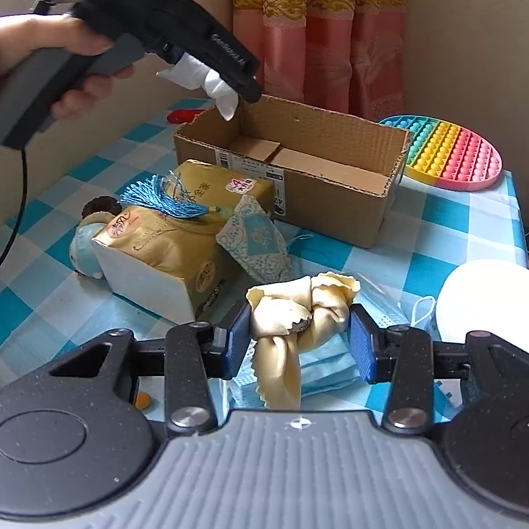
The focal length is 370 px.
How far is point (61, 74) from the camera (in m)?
0.158
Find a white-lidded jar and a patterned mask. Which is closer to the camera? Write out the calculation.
White-lidded jar: at (504, 314), depth ≈ 20.0 cm
Patterned mask: at (259, 239), depth ≈ 26.5 cm
Comparison: 20.0 < 26.5
Answer: white-lidded jar
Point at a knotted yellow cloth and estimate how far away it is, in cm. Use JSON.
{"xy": [298, 321], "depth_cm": 12.6}
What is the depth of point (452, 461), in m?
0.044
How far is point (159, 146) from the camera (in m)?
0.486
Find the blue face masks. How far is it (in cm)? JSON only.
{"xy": [338, 368], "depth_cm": 22.2}
